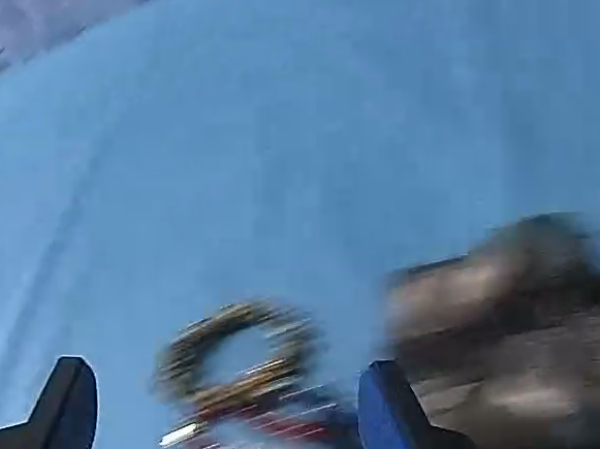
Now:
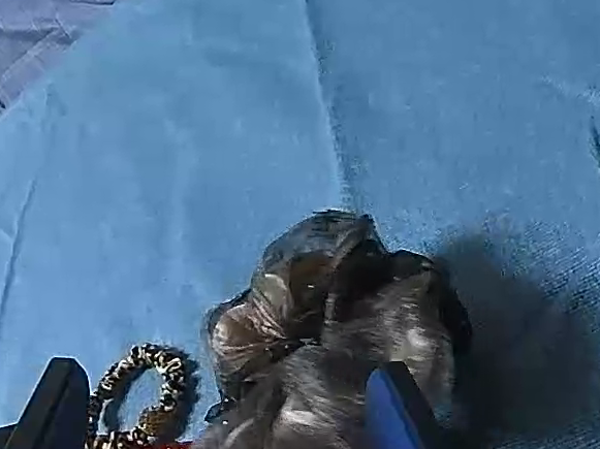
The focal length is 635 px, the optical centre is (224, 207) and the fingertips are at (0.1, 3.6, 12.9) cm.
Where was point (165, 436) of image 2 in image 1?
[266, 396]
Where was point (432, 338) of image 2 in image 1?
out of view
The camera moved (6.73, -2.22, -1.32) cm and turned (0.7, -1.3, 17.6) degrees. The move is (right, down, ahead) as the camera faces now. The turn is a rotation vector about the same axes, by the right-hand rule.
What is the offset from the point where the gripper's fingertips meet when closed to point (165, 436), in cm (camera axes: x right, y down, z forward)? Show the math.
Match in image 1: (266, 396)
Lens distortion: small
Without the rotation = (266, 396) rotated by (-0.7, 1.3, -17.6) degrees = (337, 381)
Disparity in x = 337 − 165 = 172 px
Pixels from centre = 337 − 224 = 113 px
Depth = (focal length × move right − pixels from centre × move ahead) ÷ disparity = (635 × 6.73 − 113 × (-1.32)) ÷ 172 = (4273.55 − (-149.16)) ÷ 172 = 4422.71 ÷ 172 = 25.7 cm
Right of the camera ≈ -2.5 cm
Down from the camera ≈ 9.7 cm
From the fingertips = (right, down, depth) − fingertips = (-2.5, 9.7, 25.7) − (0.1, 3.6, 12.9) = (-2.6, 6.1, 12.8) cm
Would closing now pinch that exact spot? no
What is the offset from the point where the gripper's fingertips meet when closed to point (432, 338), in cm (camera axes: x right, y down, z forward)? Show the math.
Match in image 1: out of view, so can't triangulate
Depth by eye ≈ 14.7 cm
Right of the camera ≈ 5.1 cm
Down from the camera ≈ 3.2 cm
From the fingertips = (right, down, depth) − fingertips = (5.1, 3.2, 14.7) − (0.1, 3.6, 12.9) = (5.0, -0.4, 1.8) cm
Would closing now pinch that exact spot? no
